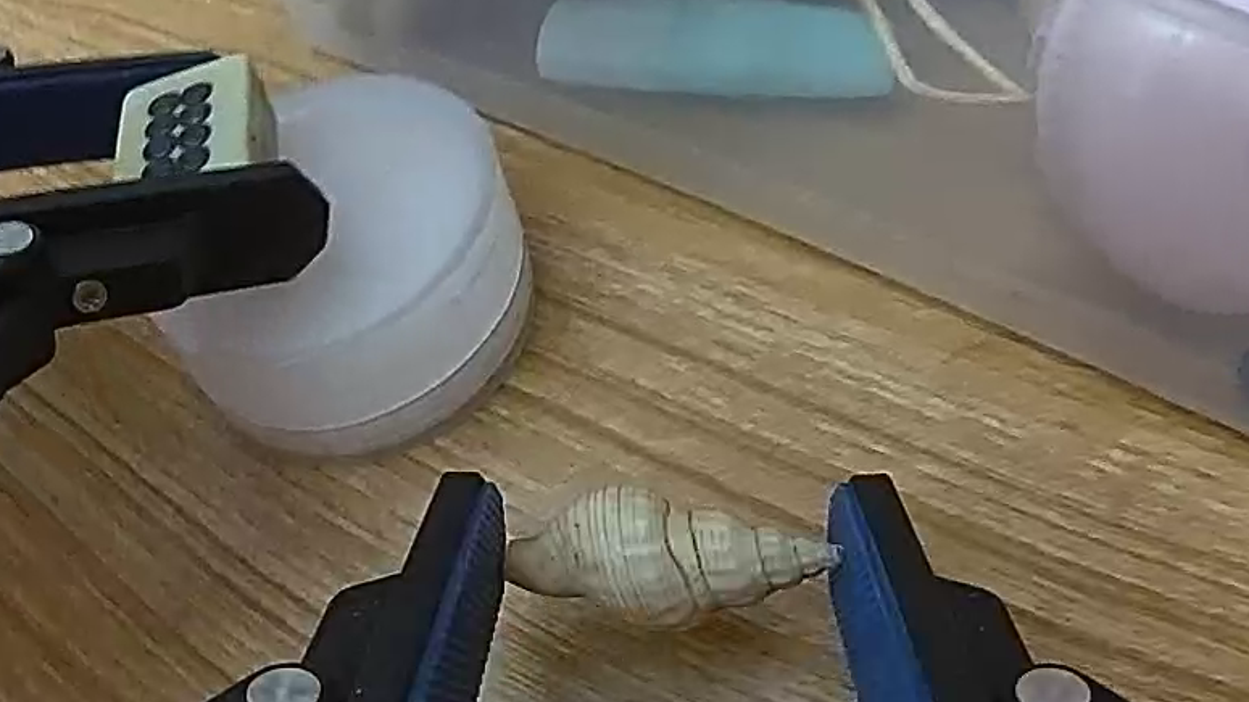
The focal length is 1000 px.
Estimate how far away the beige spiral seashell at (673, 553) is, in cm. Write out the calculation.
Physical span ≈ 1.5 cm
Endpoints: (653, 627), (686, 509)
Apparent span = sqrt((686 - 653)^2 + (627 - 509)^2) = 123 px
Distance = focal length * physical span / apparent span = 1000 * 1.5 / 123 = 12.2 cm
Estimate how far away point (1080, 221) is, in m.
0.129
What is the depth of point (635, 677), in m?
0.131
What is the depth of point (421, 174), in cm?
15.4
